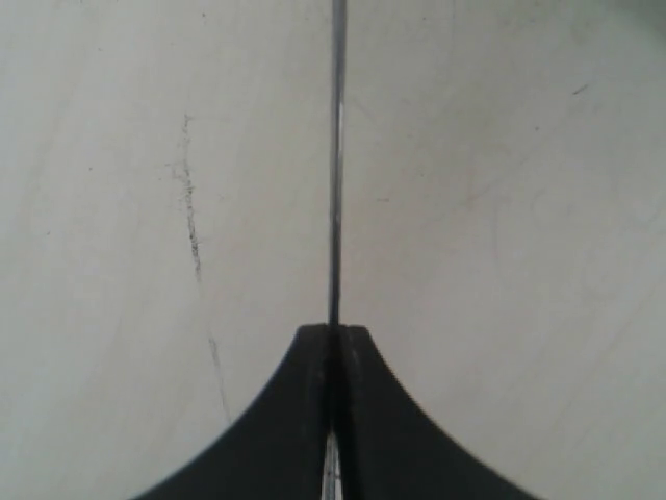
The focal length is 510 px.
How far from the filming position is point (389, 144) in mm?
178

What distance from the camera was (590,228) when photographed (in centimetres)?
17.2

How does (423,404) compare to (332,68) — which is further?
(423,404)

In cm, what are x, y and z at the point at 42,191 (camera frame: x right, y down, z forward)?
(-11.7, -1.5, 20.9)

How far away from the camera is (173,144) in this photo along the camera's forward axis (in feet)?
0.634

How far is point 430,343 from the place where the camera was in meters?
0.194

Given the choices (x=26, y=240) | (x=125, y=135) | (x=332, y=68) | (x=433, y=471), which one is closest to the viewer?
(x=433, y=471)

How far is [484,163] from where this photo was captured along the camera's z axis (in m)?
0.173

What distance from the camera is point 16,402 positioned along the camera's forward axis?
24.0 cm

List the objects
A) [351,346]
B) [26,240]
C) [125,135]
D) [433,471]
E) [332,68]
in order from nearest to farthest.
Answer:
1. [433,471]
2. [351,346]
3. [332,68]
4. [125,135]
5. [26,240]

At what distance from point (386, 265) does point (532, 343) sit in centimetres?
5.9

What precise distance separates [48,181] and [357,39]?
0.135 m

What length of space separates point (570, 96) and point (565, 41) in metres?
0.017

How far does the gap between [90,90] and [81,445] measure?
161 millimetres

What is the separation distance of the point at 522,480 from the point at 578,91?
14.5cm

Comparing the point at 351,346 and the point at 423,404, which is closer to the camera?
the point at 351,346

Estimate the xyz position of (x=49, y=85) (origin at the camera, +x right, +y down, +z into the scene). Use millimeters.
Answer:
(-107, -54, 197)

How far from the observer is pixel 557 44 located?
0.526 ft

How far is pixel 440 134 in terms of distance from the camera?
17.4 cm

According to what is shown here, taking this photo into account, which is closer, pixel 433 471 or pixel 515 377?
pixel 433 471

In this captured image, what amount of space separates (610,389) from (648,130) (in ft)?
0.297

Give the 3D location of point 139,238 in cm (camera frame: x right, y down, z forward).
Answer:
(-7.7, 0.4, 20.6)

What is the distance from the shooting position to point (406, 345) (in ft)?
0.642
